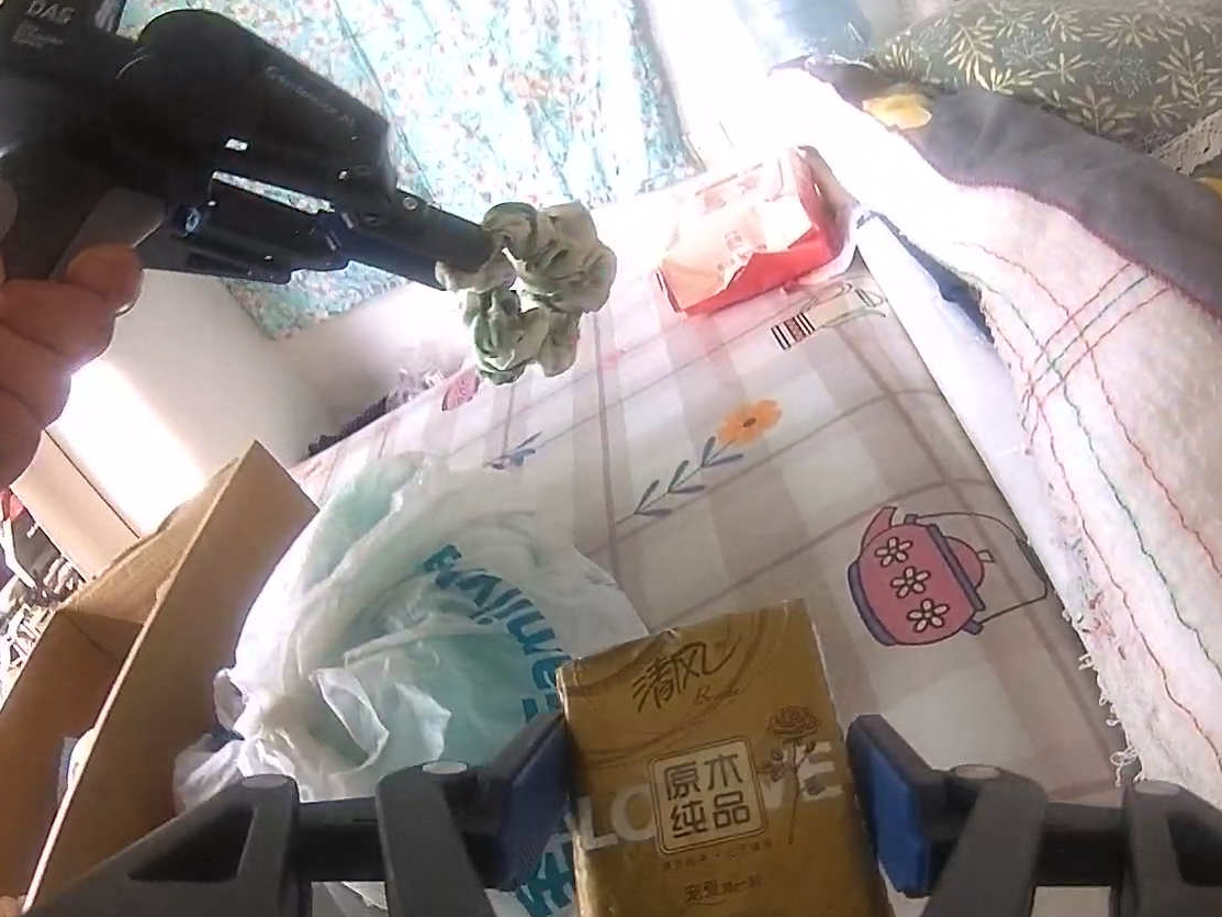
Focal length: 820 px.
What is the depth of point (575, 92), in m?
1.695
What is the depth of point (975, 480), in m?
0.319
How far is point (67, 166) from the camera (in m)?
0.161
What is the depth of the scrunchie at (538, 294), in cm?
32.1
